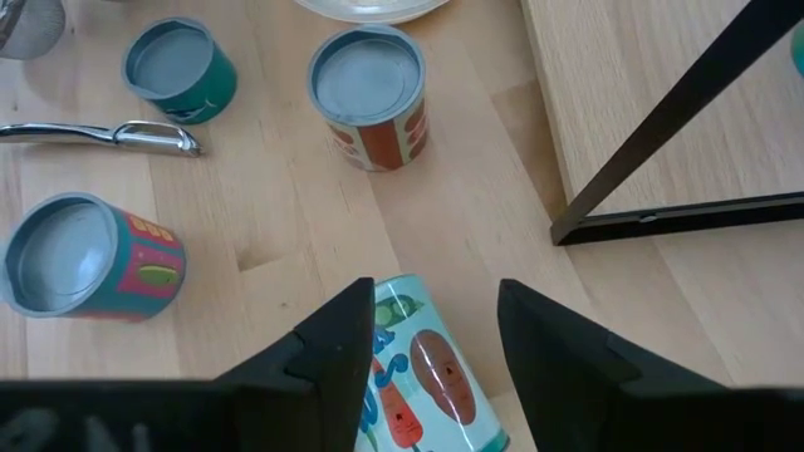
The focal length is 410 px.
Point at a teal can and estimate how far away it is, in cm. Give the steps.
Position in the image: (180, 67)
Edge pixels: (142, 33), (220, 111)
Span in the image = √((220 - 142)² + (111 - 33)²) = 110 px
Real span ≈ 7.1 cm
Distance from the camera = focal length · real span / span in the image = 410 · 7.1 / 110 = 26.5 cm
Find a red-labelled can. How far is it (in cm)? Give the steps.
Position in the image: (368, 93)
Edge pixels: (365, 27), (368, 170)
Span in the image = √((368 - 365)² + (170 - 27)²) = 143 px
Real span ≈ 8.0 cm
Distance from the camera = focal length · real span / span in the image = 410 · 8.0 / 143 = 22.9 cm
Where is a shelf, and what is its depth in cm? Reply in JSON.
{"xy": [653, 87], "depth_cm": 20.9}
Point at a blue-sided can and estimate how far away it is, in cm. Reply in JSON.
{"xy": [88, 256], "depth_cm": 21.0}
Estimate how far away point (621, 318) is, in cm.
22.0
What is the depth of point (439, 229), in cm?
24.5
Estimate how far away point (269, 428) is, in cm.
3.6
